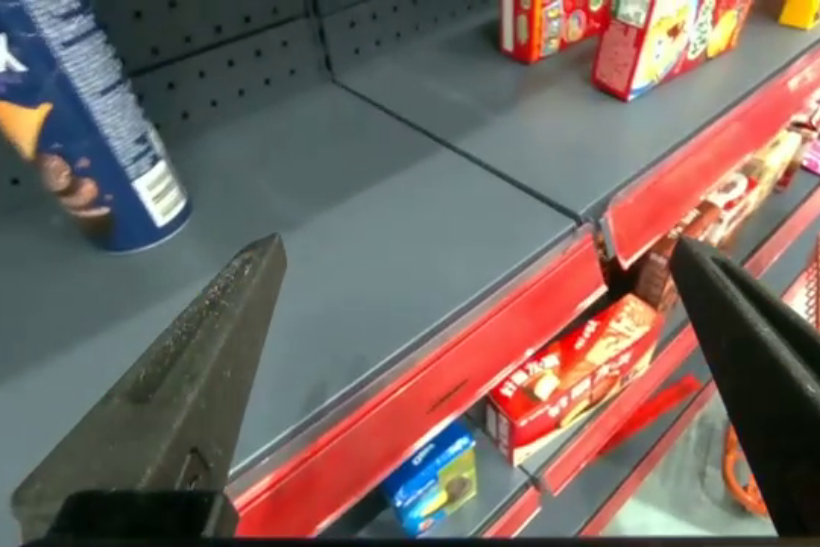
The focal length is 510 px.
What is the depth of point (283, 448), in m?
0.21
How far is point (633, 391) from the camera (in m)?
0.69
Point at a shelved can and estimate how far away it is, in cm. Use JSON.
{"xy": [82, 122], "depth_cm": 25.1}
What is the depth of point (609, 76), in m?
0.39
